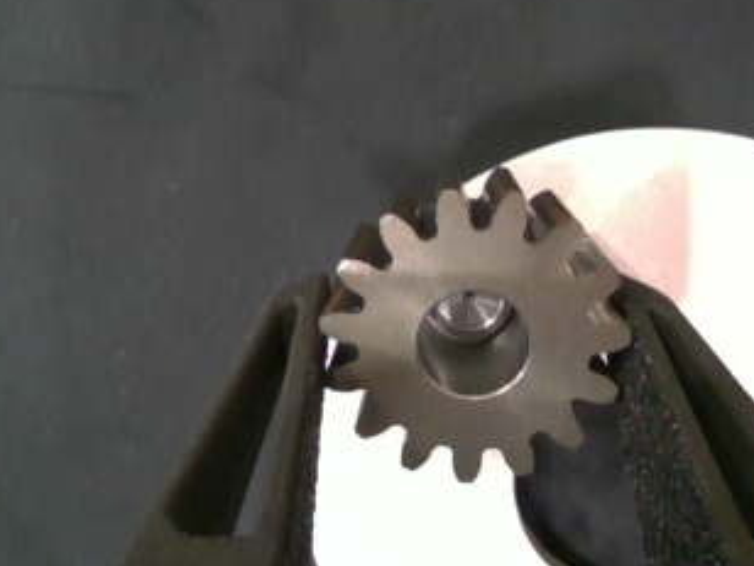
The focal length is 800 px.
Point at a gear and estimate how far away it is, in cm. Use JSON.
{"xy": [473, 324], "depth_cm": 12.2}
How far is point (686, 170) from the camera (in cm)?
14.8
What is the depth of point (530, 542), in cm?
16.2
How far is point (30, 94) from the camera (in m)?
0.161
